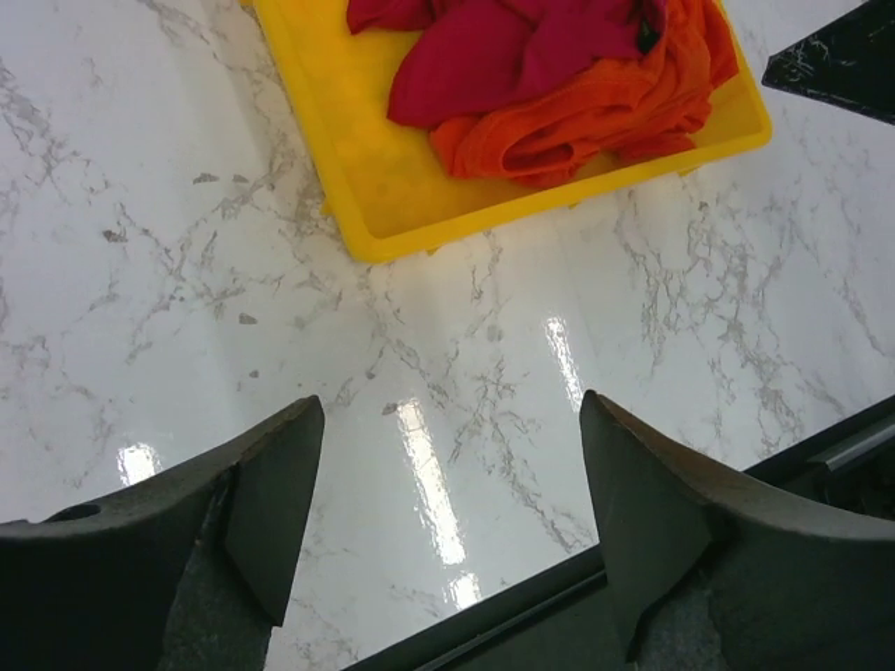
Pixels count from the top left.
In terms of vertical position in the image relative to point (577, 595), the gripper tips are further up.
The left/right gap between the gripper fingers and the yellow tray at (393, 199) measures 4.0 centimetres to the left.
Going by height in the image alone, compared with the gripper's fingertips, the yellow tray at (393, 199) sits higher.
